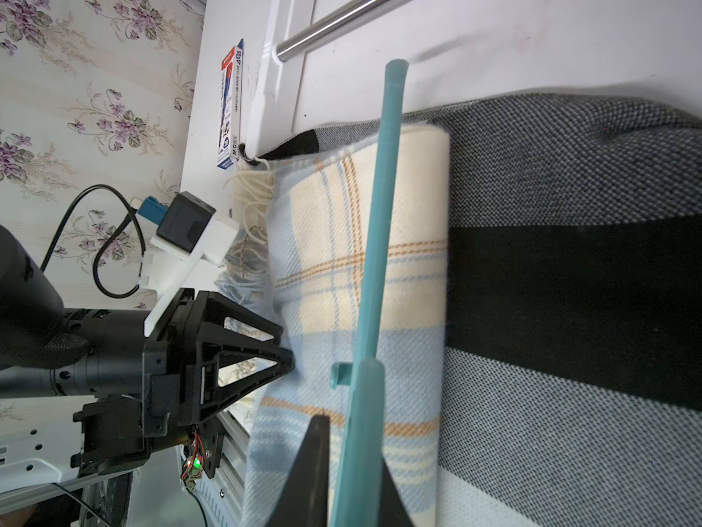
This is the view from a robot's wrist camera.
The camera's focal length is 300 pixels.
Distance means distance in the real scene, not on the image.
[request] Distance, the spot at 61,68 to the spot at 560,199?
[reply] I get 31.3 inches.
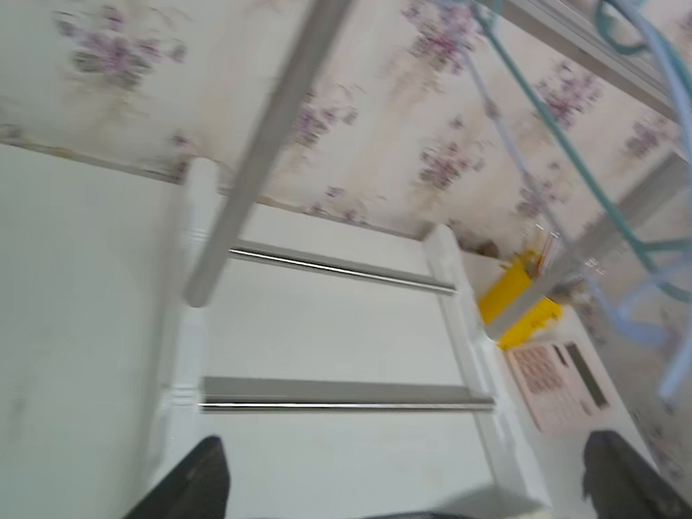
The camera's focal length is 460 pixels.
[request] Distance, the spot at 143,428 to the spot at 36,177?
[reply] I get 10.5 inches.
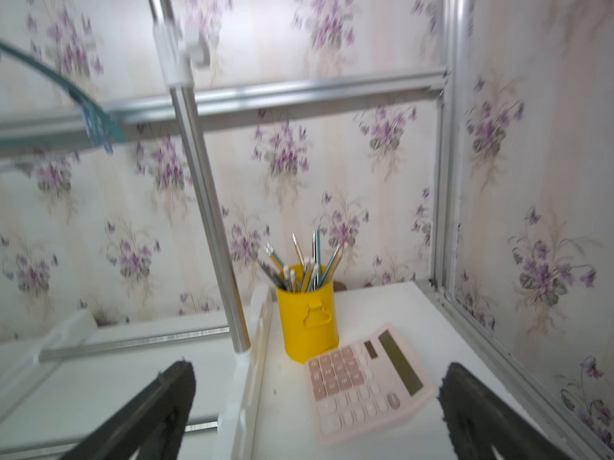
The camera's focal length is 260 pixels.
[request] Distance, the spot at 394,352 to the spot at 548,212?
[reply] I get 10.9 inches.
